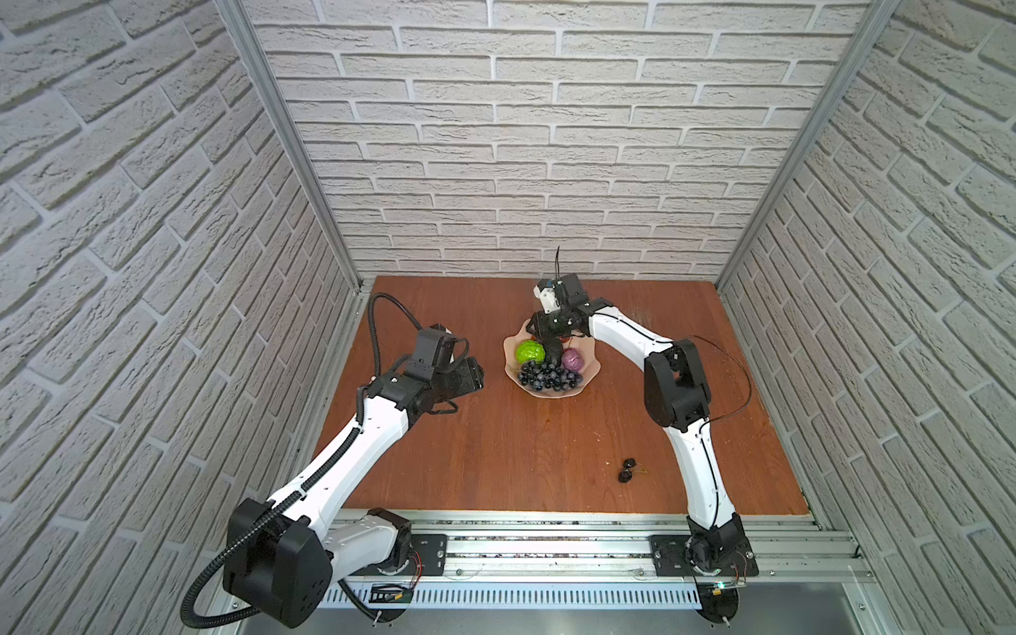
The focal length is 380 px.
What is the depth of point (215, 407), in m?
0.691
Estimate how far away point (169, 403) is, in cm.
59.6
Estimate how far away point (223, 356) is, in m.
0.708
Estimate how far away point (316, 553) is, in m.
0.404
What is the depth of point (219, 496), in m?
0.703
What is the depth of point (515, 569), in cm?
74.5
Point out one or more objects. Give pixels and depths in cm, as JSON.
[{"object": "dark grape bunch", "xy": [540, 376], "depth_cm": 91.7}, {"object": "dark cherry pair", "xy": [628, 464], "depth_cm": 85.7}]
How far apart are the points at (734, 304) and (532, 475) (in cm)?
86.2
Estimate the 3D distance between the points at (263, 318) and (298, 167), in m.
0.389
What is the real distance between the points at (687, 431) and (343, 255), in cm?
104.2
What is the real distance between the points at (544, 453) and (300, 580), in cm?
57.5
